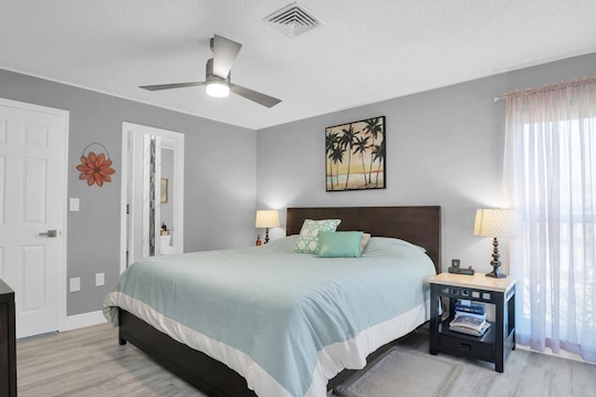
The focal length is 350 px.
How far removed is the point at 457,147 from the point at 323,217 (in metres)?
1.73

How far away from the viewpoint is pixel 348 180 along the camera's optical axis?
426 centimetres

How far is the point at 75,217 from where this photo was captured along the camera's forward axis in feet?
11.9

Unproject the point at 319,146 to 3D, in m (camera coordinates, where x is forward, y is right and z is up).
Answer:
(4.64, 0.28, 0.69)

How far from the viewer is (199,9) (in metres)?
2.21

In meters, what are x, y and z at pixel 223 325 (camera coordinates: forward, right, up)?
(1.96, -0.42, -0.71)

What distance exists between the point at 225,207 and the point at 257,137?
1243 millimetres

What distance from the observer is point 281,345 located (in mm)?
1674

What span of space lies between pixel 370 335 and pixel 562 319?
68.8 inches

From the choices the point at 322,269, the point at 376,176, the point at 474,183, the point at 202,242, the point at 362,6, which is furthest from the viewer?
the point at 202,242

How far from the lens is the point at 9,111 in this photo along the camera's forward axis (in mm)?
3228

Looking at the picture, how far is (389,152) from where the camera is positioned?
12.9ft

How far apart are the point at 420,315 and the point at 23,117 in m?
4.00

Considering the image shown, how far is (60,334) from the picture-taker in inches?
133

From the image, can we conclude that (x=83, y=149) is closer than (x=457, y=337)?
No

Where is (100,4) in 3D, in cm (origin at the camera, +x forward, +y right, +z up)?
(217, -122, 119)

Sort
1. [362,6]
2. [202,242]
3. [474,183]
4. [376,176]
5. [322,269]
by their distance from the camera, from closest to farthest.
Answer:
[362,6] < [322,269] < [474,183] < [376,176] < [202,242]

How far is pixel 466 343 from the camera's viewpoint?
8.95 feet

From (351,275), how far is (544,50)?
7.71 ft

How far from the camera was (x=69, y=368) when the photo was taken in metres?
2.63

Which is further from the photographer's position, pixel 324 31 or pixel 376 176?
pixel 376 176

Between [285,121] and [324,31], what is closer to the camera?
[324,31]

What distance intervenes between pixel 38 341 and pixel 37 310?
0.30 metres
